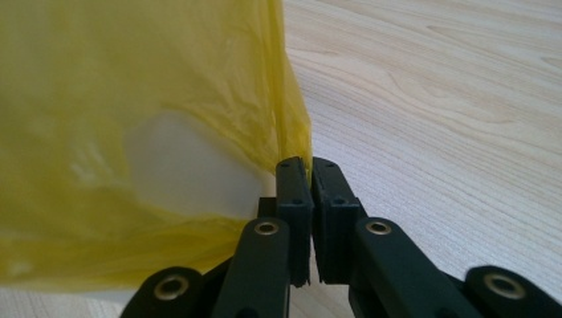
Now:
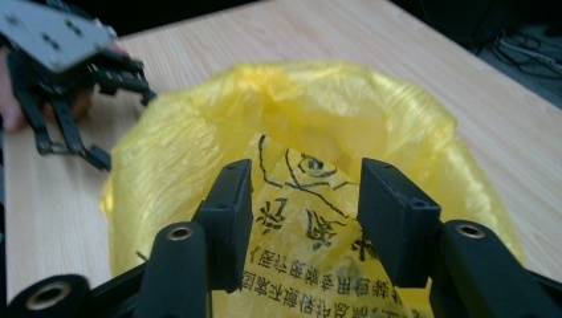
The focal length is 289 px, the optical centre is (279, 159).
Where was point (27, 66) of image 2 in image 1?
out of view
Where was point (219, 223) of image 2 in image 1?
on the gripper
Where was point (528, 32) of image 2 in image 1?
out of view
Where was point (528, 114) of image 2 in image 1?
out of view
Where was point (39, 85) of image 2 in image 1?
out of view
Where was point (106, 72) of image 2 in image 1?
out of view
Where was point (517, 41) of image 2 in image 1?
out of view
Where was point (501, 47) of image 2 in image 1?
out of view
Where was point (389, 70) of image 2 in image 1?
out of view
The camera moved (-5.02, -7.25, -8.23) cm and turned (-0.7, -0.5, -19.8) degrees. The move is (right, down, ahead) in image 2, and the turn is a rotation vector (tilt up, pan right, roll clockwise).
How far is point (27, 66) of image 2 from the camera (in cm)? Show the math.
Match in image 1: out of view, so can't triangulate
Estimated depth ≈ 23.8 cm
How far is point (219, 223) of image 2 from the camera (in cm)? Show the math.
Match in image 1: it moves with the camera, so can't triangulate
Estimated depth ≈ 7.0 cm
